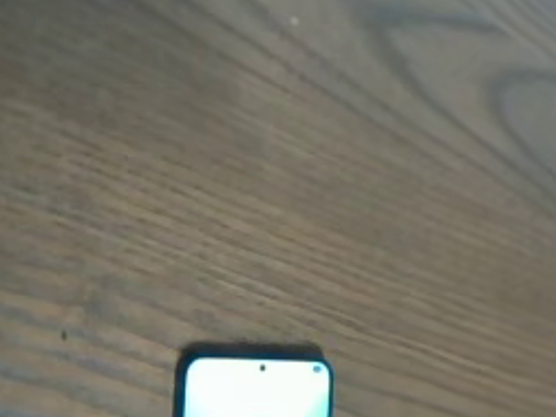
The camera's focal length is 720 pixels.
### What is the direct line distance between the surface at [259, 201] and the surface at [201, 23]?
82 mm

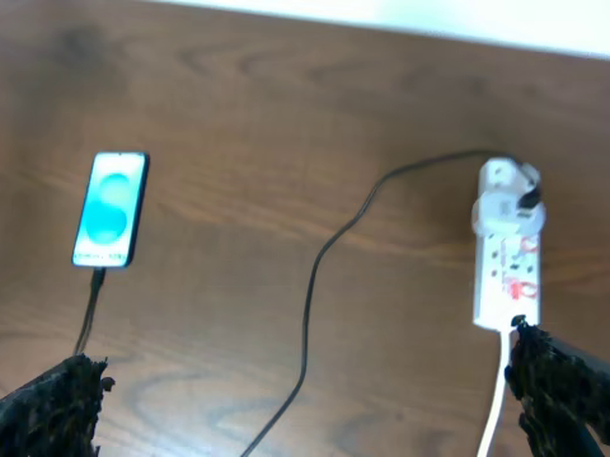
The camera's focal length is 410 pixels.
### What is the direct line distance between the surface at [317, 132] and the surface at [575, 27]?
374 mm

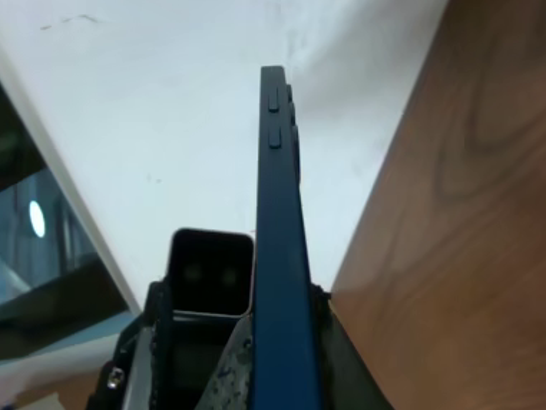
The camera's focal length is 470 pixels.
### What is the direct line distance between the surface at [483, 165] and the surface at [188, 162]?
273 mm

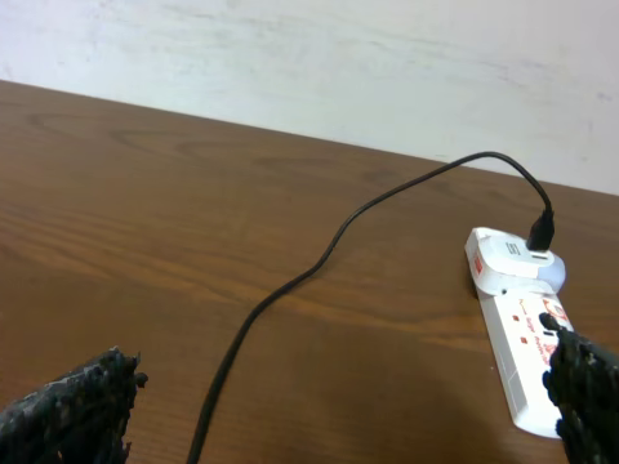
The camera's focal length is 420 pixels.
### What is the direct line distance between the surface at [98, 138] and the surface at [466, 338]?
480 mm

